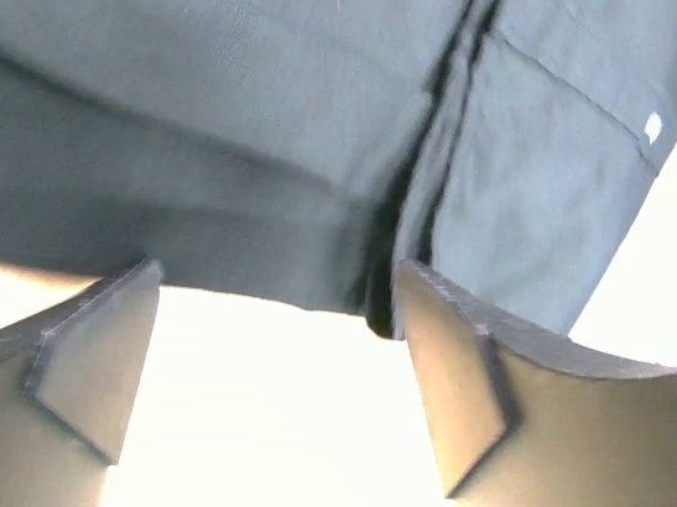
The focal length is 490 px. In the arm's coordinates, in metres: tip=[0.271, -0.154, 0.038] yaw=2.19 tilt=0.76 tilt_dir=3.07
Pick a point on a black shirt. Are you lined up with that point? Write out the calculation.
Black shirt: pixel (208, 99)
Going straight down, the gripper lands at: (244, 245)
Offset right in the picture ≈ -0.012 m
Offset up in the picture ≈ 0.050 m
Picture right, in the arm's axes = (cos(yaw), sin(yaw)) = (cos(2.19), sin(2.19)) = (-0.580, 0.814)
Picture up, in the arm's axes = (-sin(yaw), cos(yaw)) = (-0.814, -0.580)
Move = offset right * picture right + offset up * picture up = -0.012 * (-0.580, 0.814) + 0.050 * (-0.814, -0.580) = (-0.034, -0.039) m
Target = tip + move = (0.271, -0.154) + (-0.034, -0.039) = (0.237, -0.193) m
Length of the move = sqrt((-0.034)^2 + (-0.039)^2) = 0.052 m
Lined up (within 0.02 m)? 0.052 >= 0.02, so no
